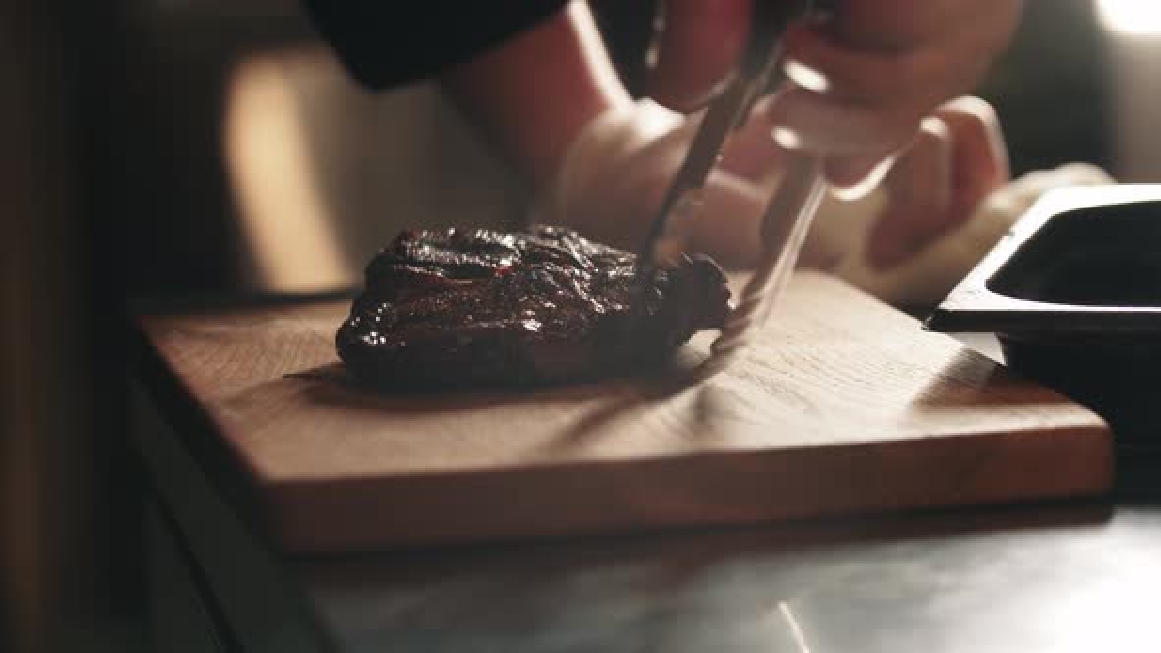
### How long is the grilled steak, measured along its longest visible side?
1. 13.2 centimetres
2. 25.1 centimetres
1.

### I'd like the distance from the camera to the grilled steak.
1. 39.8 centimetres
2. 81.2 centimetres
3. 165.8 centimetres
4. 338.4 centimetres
2.

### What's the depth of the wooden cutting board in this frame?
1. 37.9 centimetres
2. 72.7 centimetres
2.

